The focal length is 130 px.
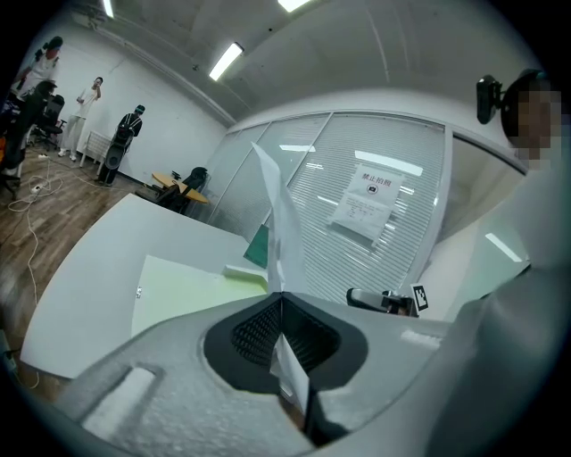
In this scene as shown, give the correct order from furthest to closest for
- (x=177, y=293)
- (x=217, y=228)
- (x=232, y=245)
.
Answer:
(x=217, y=228) > (x=232, y=245) > (x=177, y=293)

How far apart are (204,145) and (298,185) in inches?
150.68

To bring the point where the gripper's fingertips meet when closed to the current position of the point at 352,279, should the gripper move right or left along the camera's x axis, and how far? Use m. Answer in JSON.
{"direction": "right", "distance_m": 0.383}

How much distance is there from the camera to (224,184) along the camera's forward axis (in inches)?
81.59

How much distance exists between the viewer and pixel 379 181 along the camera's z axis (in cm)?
74.4

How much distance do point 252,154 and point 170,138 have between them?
2.894m

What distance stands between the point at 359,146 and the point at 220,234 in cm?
132.7

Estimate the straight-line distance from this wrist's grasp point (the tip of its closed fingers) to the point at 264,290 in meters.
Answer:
0.570

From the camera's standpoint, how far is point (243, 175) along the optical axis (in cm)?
178.5

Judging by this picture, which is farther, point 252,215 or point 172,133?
point 172,133

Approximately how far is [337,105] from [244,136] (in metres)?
1.930

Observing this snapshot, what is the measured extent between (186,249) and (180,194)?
104.8 cm

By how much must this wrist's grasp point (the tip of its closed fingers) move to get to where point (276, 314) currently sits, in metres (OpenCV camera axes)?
(-0.015, 0.016, -0.016)

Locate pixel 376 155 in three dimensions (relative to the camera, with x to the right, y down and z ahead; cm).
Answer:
(67.2, -51.6, 80.7)

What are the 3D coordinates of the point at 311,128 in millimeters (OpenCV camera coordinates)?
(298, -1096, 1293)

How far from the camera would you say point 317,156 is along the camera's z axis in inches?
44.24

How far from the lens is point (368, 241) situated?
0.713 meters

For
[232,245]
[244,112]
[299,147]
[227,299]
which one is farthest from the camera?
[244,112]

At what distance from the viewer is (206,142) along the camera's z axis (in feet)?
10.678

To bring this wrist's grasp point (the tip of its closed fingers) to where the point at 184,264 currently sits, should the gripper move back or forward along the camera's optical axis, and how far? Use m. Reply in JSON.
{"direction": "forward", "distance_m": 0.341}

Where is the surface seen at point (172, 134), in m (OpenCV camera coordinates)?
(-2.971, -2.434, 2.515)

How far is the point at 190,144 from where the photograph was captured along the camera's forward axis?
2964 millimetres

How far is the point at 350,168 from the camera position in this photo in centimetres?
90.7

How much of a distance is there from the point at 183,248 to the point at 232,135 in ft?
11.697

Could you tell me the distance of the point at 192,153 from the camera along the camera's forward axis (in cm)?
310.6

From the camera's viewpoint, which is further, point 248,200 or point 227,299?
point 248,200

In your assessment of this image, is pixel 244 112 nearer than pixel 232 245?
No
